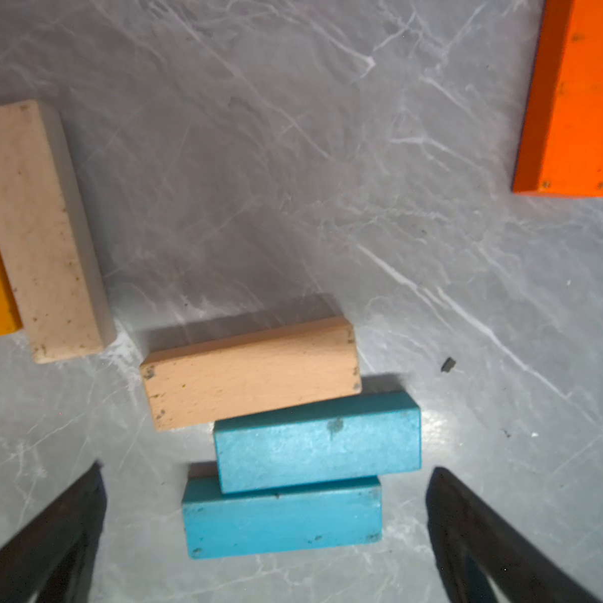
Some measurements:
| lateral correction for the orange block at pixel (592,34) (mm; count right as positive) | 116 |
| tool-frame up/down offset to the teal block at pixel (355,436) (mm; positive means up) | -29 |
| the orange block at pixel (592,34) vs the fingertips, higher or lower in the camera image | higher |
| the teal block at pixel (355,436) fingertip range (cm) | 6 |
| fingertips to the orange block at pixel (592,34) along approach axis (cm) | 8 |
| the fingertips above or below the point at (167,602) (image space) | above |
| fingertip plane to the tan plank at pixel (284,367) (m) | 0.05 |
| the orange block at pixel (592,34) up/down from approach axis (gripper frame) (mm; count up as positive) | 112 |
